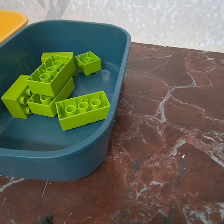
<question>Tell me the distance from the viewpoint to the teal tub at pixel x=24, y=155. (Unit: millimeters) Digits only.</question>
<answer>129</answer>
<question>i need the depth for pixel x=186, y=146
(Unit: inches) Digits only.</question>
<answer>8.0</answer>
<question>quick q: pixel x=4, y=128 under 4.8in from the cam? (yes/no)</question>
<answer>no</answer>
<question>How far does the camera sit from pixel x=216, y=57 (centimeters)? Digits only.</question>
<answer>35.3</answer>
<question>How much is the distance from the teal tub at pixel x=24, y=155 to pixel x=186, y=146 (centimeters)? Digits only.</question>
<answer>17.3</answer>
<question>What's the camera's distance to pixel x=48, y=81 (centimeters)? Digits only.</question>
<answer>23.4</answer>
